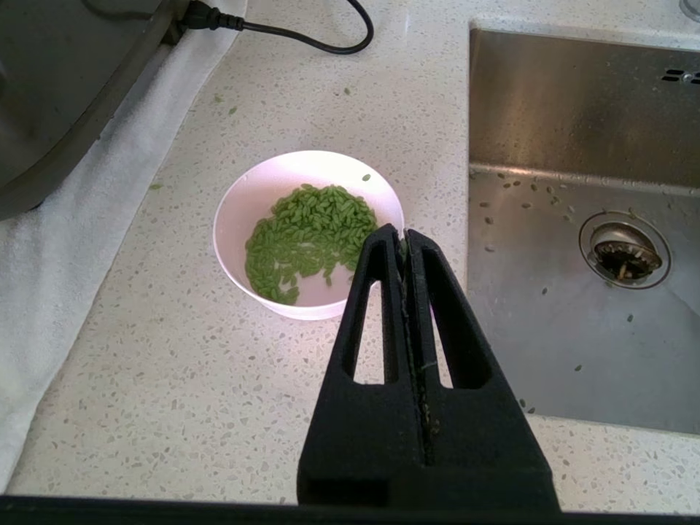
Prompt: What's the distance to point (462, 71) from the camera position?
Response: 17.5 inches.

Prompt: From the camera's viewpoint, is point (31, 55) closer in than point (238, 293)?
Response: Yes.

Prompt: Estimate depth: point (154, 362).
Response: 11.9 inches.

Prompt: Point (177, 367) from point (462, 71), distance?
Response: 14.2 inches.

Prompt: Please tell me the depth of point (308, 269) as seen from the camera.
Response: 12.7 inches.

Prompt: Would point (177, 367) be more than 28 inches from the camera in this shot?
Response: No.

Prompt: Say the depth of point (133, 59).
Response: 14.0 inches.

